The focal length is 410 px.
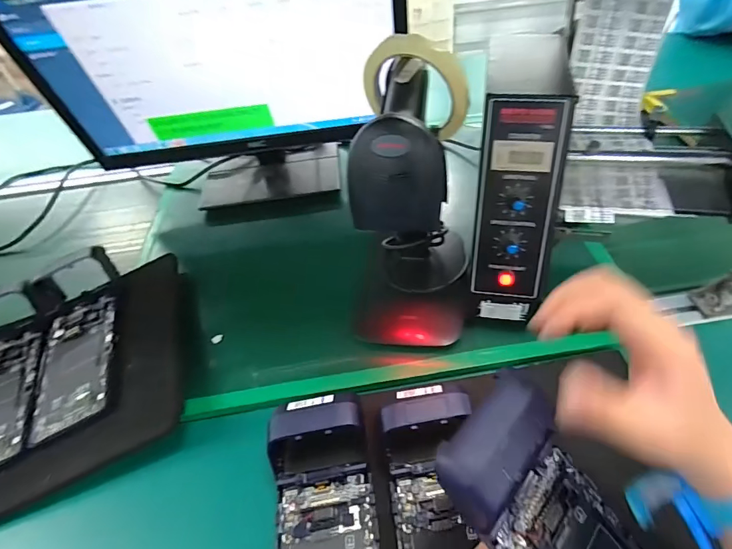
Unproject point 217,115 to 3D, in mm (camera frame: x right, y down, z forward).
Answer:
(-193, -211, 567)

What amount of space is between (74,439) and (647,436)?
454 mm

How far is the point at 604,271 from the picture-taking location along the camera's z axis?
0.216 metres

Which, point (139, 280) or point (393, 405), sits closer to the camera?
point (393, 405)

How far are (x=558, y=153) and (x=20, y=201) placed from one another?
0.901 metres

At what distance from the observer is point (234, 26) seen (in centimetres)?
47.6

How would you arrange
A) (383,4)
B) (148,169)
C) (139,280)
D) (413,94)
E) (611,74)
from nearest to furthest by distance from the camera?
(413,94) → (611,74) → (383,4) → (139,280) → (148,169)

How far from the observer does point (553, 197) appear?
34.1cm

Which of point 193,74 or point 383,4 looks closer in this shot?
point 383,4

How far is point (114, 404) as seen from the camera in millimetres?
411

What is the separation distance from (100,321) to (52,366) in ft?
0.197

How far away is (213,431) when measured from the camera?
1.517 feet

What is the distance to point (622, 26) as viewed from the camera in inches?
13.85

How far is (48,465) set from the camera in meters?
0.390

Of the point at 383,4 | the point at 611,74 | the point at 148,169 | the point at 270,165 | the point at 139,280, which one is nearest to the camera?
the point at 611,74

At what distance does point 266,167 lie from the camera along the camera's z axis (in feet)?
2.218

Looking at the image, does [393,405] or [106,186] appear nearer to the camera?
[393,405]

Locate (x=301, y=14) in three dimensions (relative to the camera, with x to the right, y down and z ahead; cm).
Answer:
(-7.0, -29.3, 47.2)

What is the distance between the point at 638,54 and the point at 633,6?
0.135 feet

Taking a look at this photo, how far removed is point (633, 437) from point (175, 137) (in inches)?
24.00

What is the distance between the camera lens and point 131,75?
0.509 meters

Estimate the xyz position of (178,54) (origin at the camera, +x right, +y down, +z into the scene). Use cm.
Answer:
(-21.1, -25.1, 49.1)

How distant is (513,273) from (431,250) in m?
0.123
